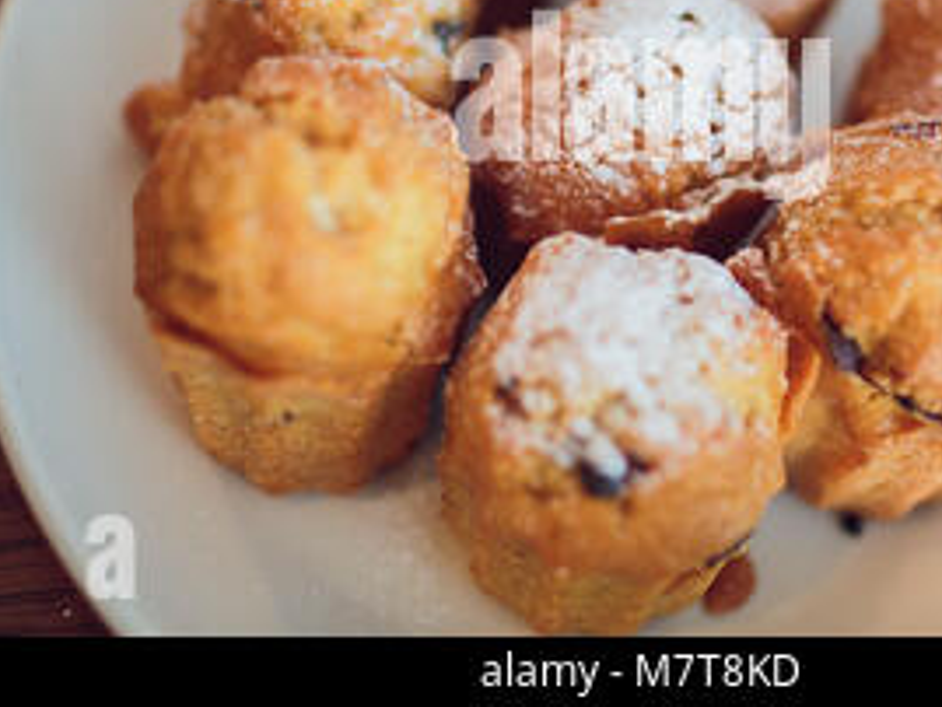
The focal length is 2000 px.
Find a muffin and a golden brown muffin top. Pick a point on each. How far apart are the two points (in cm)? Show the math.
Muffin: at (306, 267), depth ≈ 29.5 cm
Golden brown muffin top: at (621, 407), depth ≈ 30.1 cm
Gap in the image plane ≈ 5.1 cm
Depth gap = 30.1 - 29.5 = 0.6 cm
Distance = sqrt(gap in the image plane^2 + depth gap^2) = sqrt(5.1^2 + 0.6^2) = 5.1 cm
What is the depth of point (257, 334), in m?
0.301
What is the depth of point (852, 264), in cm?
31.8
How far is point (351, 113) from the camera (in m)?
0.305
